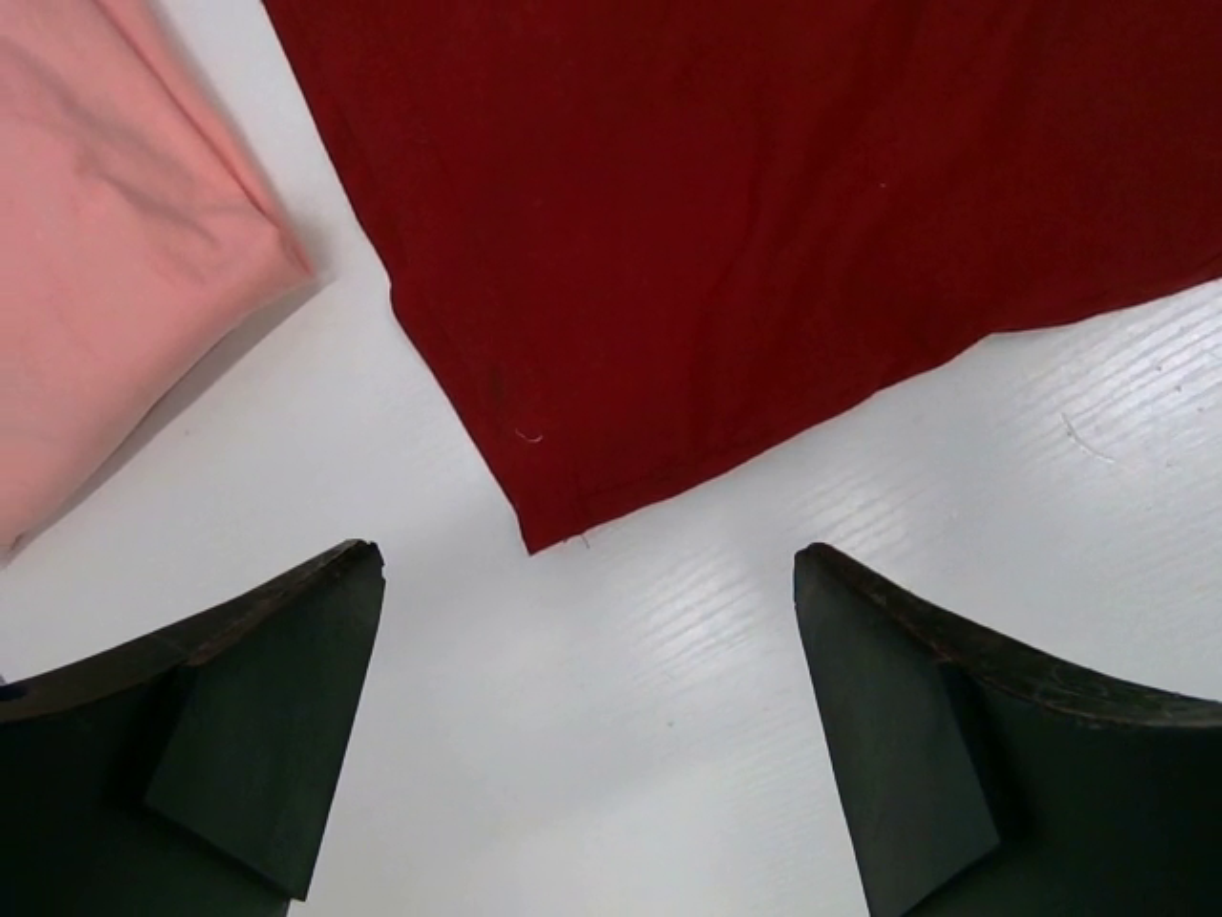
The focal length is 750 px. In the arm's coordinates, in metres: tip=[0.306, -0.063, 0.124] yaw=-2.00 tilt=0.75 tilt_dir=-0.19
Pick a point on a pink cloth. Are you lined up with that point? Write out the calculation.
Pink cloth: pixel (146, 237)
Where the gripper would land, going straight down: (672, 463)
Error right in the picture ≈ -0.168 m
Error up in the picture ≈ 0.076 m
Picture right, in the arm's axes = (cos(yaw), sin(yaw)) = (cos(-2.00), sin(-2.00)) = (-0.416, -0.909)
Picture up, in the arm's axes = (-sin(yaw), cos(yaw)) = (0.909, -0.416)
Move = error right * picture right + error up * picture up = -0.168 * (-0.416, -0.909) + 0.076 * (0.909, -0.416) = (0.139, 0.121) m
New position = tip + move = (0.306, -0.063) + (0.139, 0.121) = (0.445, 0.058) m
Distance to move = sqrt(0.139^2 + 0.121^2) = 0.184 m
Lined up (within 0.02 m)? 0.184 >= 0.02, so no
